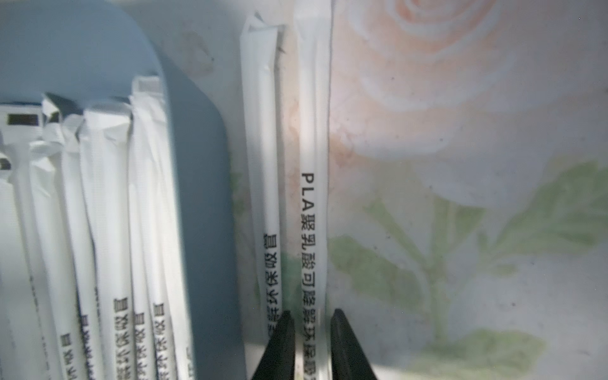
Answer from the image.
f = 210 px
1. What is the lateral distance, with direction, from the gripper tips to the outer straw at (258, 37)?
Left by 0.020m
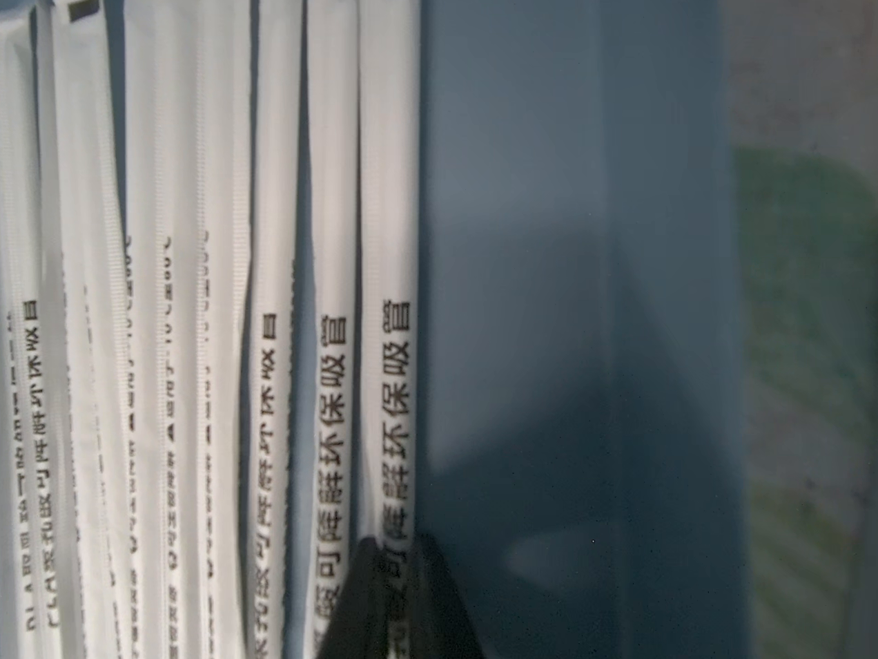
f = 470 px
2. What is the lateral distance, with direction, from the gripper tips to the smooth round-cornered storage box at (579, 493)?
Right by 0.036m
